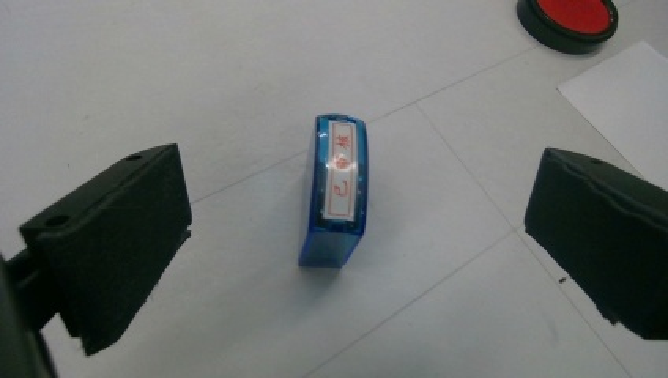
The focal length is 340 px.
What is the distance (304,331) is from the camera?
14.6cm

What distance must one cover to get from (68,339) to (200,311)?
0.164 ft

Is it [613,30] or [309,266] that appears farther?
[613,30]

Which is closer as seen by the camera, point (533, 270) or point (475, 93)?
point (533, 270)

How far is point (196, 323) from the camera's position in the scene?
14.2 cm

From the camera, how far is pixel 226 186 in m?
0.168

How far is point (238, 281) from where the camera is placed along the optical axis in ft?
0.496

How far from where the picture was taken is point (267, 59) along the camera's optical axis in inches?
8.04

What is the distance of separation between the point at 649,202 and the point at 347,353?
11.9 cm

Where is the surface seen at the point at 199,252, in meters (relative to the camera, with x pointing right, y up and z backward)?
(-0.061, -0.029, -0.154)

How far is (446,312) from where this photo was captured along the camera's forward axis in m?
0.157

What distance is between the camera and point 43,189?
157mm

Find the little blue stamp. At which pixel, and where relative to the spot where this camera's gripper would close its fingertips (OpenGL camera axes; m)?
(334, 189), offset (-0.004, -0.005, -0.006)

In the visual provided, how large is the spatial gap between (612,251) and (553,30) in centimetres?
22.7

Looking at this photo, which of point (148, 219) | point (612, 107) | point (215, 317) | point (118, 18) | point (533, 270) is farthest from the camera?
point (612, 107)

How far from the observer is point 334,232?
11.3cm

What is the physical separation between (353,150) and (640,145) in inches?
8.28

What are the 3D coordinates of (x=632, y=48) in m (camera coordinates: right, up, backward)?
(0.222, 0.105, -0.252)
